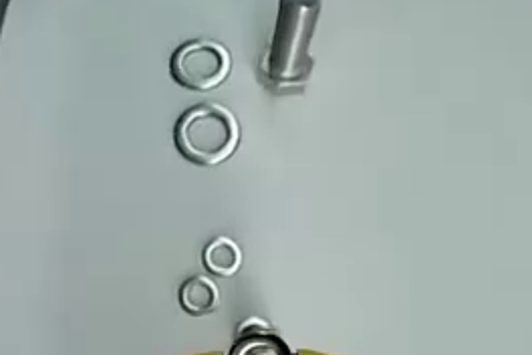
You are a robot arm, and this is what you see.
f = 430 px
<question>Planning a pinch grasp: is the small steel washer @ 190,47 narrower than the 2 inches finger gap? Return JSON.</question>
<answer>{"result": true}</answer>
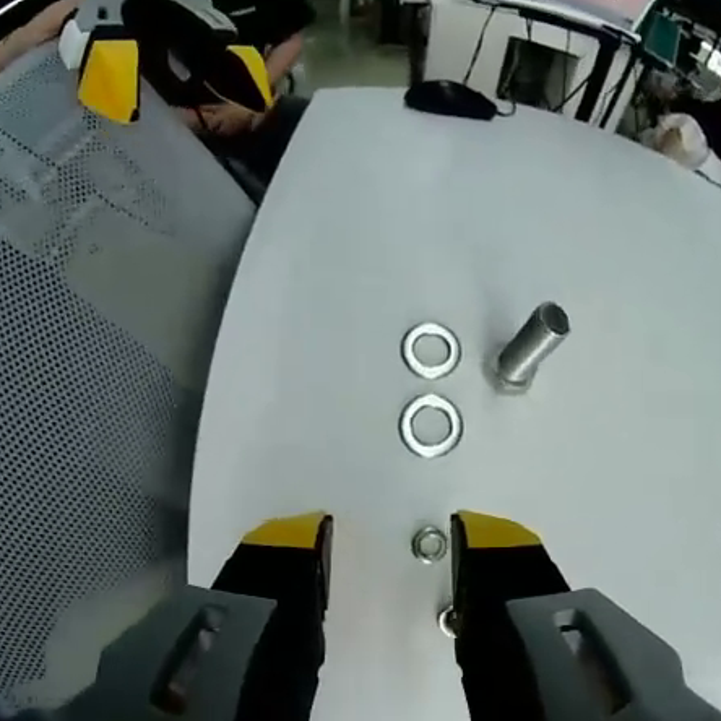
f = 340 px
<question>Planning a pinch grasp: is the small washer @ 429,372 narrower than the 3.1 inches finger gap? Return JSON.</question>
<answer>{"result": true}</answer>
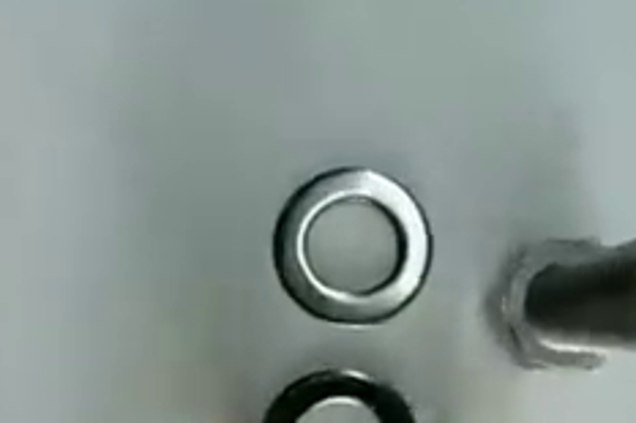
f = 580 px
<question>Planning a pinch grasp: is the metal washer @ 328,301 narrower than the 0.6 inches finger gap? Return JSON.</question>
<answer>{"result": false}</answer>
